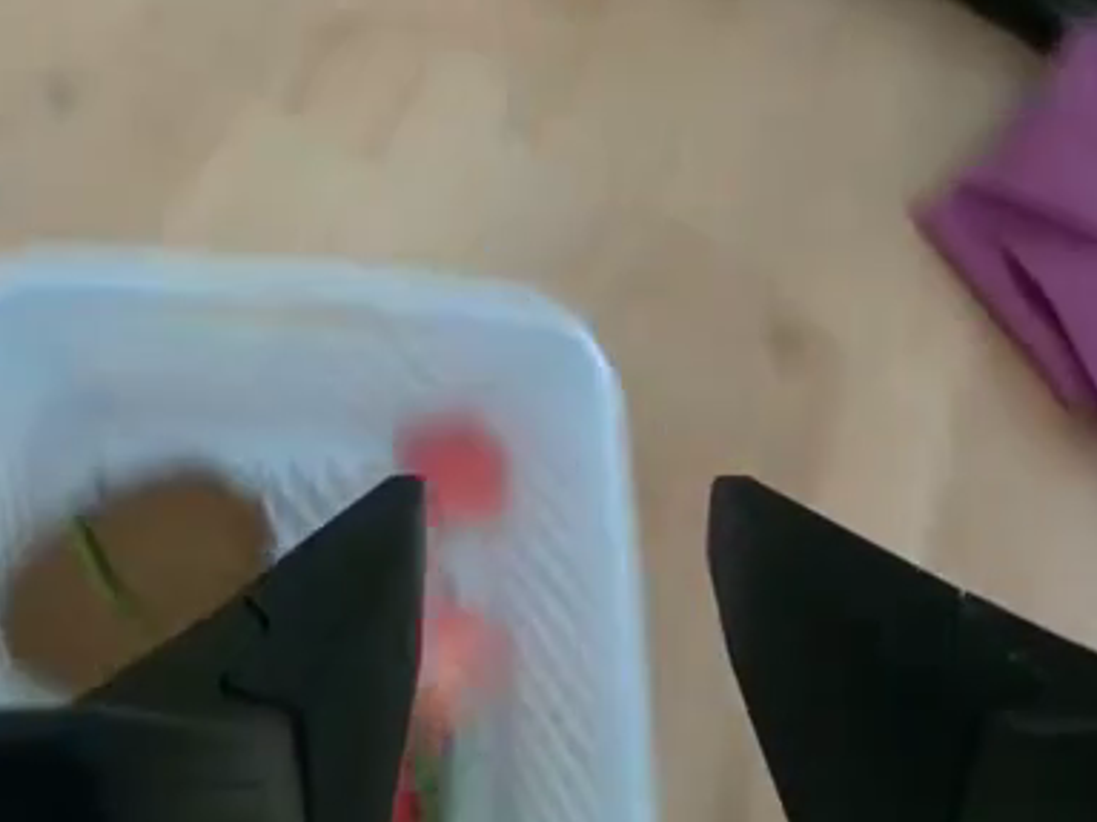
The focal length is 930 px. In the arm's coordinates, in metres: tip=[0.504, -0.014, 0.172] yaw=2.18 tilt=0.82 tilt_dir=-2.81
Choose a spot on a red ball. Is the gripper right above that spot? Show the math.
Red ball: at (459, 462)
Going straight down, the gripper lands at: (360, 675)
Offset right in the image ≈ 0.021 m
Offset up in the image ≈ 0.057 m
Image right, in the arm's axes = (cos(yaw), sin(yaw)) = (cos(2.18), sin(2.18)) = (-0.572, 0.820)
Image up, in the arm's axes = (-sin(yaw), cos(yaw)) = (-0.820, -0.572)
Move = offset right × image right + offset up × image up = 0.021 × (-0.572, 0.820) + 0.057 × (-0.820, -0.572) = (-0.059, -0.015) m
New position = tip + move = (0.504, -0.014) + (-0.059, -0.015) = (0.445, -0.029) m
Distance to move = √((-0.059)² + (-0.015)²) = 0.061 m
Lined up (within 0.02 m)? 0.061 ≥ 0.02, so no
